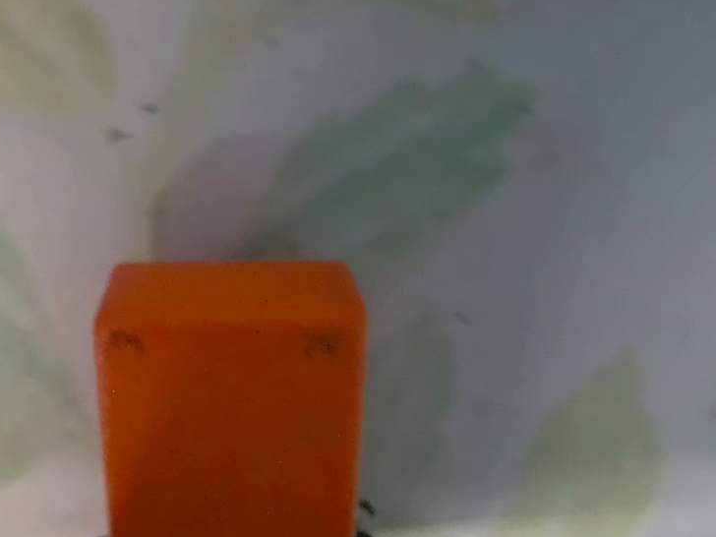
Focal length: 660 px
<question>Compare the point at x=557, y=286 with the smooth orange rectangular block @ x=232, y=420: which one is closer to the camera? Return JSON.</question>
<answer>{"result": "smooth orange rectangular block @ x=232, y=420"}</answer>
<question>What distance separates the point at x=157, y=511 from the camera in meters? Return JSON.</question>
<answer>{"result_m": 0.074}</answer>
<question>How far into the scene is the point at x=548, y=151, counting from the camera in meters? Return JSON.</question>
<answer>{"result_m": 0.091}</answer>
